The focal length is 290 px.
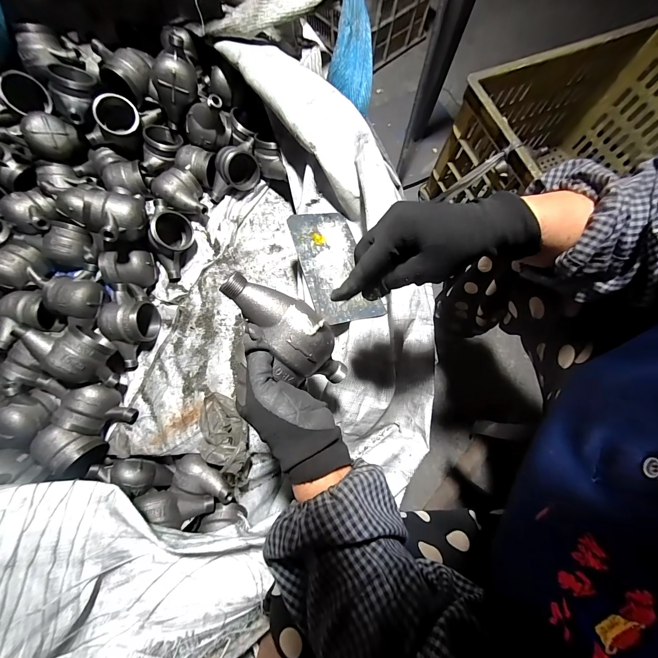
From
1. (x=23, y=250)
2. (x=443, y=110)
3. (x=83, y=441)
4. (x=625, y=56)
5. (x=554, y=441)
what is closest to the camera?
(x=554, y=441)

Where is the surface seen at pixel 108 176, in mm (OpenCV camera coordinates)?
(-465, -321, 622)

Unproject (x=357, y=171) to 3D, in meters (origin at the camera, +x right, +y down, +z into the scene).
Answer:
(0.051, -0.288, 0.538)

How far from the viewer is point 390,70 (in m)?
1.007

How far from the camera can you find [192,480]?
1.734 feet

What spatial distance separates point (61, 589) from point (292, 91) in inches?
30.19

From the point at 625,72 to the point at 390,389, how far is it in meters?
0.981

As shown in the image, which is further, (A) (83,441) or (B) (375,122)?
(B) (375,122)

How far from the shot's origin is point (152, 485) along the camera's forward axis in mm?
569

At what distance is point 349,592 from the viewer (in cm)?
20.5

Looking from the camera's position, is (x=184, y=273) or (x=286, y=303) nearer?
(x=286, y=303)

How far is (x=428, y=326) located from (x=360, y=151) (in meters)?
0.337

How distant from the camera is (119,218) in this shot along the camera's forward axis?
52.3 cm

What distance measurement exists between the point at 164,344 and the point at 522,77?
912 millimetres

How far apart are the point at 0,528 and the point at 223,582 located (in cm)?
23.6

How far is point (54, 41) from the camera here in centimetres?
58.1

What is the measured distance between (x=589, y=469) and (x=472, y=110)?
671 millimetres

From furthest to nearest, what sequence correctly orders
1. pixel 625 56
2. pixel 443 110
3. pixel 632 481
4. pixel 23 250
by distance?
pixel 443 110
pixel 625 56
pixel 23 250
pixel 632 481

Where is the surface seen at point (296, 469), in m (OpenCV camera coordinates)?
(-0.026, 0.112, 0.234)

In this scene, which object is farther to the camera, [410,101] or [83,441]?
[410,101]

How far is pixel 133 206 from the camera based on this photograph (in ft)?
1.758

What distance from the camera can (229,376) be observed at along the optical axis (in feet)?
1.962

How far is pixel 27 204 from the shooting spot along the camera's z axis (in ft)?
1.928
